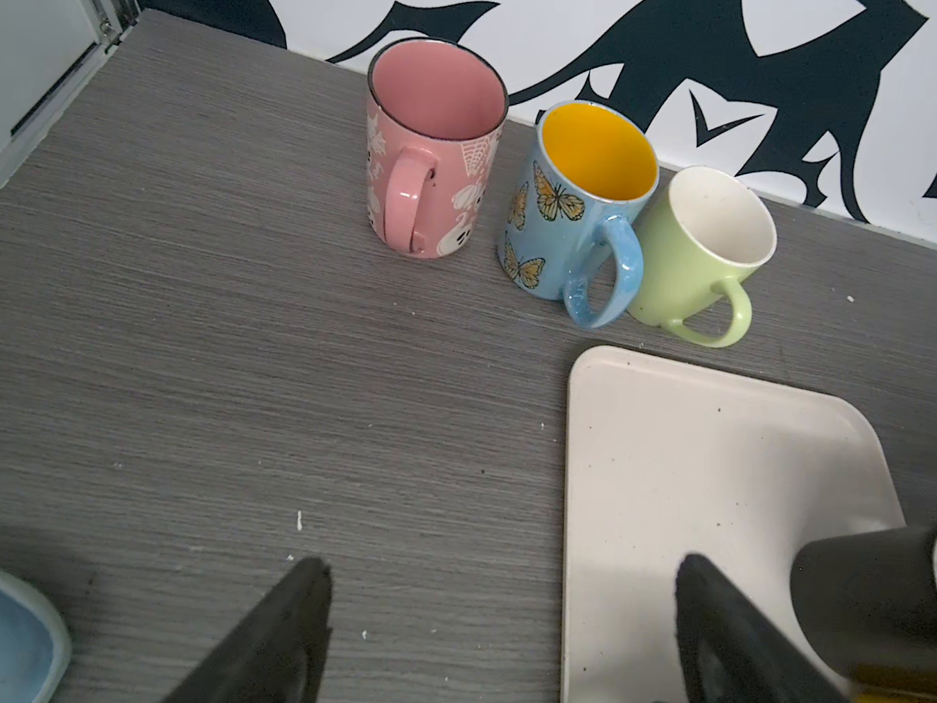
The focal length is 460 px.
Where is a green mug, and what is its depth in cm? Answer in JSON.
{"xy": [719, 223], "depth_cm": 36.1}
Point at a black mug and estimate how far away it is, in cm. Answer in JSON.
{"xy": [926, 610], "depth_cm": 23.7}
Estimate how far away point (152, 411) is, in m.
0.273
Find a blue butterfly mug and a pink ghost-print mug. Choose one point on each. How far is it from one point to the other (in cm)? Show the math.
Blue butterfly mug: at (589, 171), depth ≈ 34.9 cm
Pink ghost-print mug: at (436, 105), depth ≈ 32.8 cm
Offset across the image ≈ 11.8 cm
Depth offset = 34.9 − 32.8 = 2.1 cm
Total distance = √(offset across the image² + depth offset²) = √(11.8² + 2.1²) = 12.0 cm
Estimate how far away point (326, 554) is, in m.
0.262
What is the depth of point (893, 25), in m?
0.411
